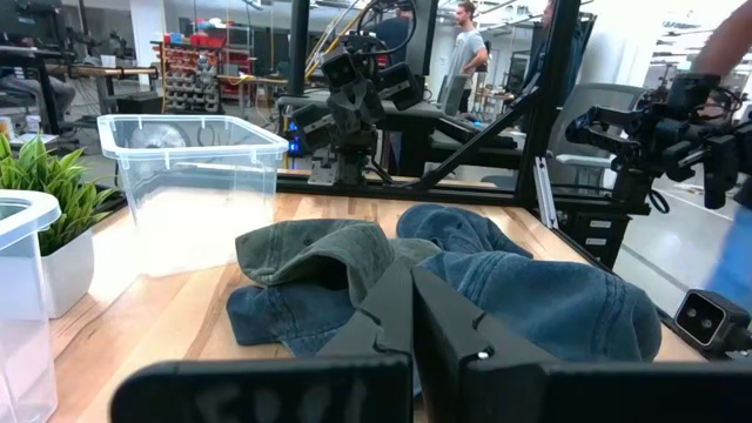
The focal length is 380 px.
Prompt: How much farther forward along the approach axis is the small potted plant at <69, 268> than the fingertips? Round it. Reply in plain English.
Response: Only counting the approach direction, the small potted plant at <69, 268> is forward of the fingertip plane by 21 cm.

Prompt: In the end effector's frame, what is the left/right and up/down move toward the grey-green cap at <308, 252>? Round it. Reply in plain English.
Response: The sideways and vertical offset from the gripper's axis to the grey-green cap at <308, 252> is 7 cm left and 8 cm down.

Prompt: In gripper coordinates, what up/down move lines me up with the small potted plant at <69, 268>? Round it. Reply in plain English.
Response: In the gripper's frame, the vertical correction needed to align with the small potted plant at <69, 268> is 11 cm down.

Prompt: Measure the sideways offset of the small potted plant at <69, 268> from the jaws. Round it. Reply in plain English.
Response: The horizontal offset in the image from the tool tip to the small potted plant at <69, 268> is 30 cm left.

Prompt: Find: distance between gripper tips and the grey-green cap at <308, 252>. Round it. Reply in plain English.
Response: The distance from the fingertips to the grey-green cap at <308, 252> is 21 cm.

